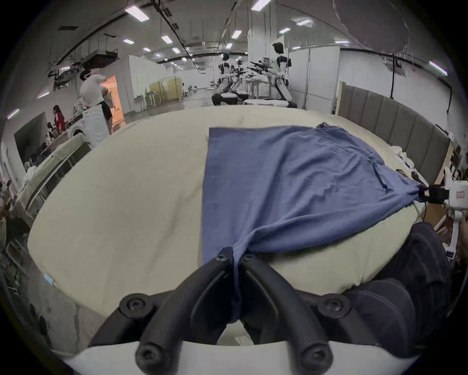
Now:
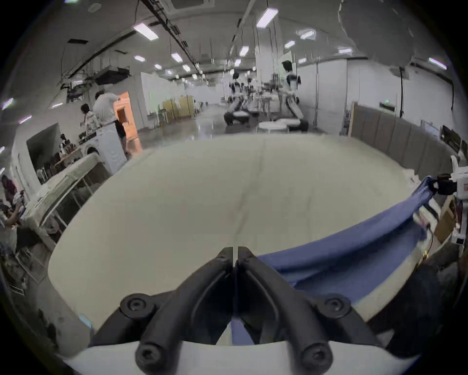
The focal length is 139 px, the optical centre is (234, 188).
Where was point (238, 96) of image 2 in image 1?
[226, 77]
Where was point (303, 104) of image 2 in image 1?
[293, 88]
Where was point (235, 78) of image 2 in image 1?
[225, 59]
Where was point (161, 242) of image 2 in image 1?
[129, 180]
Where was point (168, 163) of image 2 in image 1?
[149, 128]
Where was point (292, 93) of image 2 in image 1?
[281, 74]
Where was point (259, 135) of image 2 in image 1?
[243, 106]
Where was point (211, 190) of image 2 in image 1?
[187, 139]
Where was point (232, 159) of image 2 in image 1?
[213, 119]
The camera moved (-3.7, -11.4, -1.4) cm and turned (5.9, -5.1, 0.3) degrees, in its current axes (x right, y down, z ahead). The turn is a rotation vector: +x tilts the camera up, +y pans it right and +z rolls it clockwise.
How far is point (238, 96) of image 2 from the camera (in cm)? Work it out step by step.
In image 1: (226, 77)
Lens distortion: too large to triangulate
Estimated depth ≈ 314.3 cm
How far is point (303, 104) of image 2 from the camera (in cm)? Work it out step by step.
In image 1: (293, 88)
Lens distortion: too large to triangulate
Estimated depth ≈ 317.3 cm
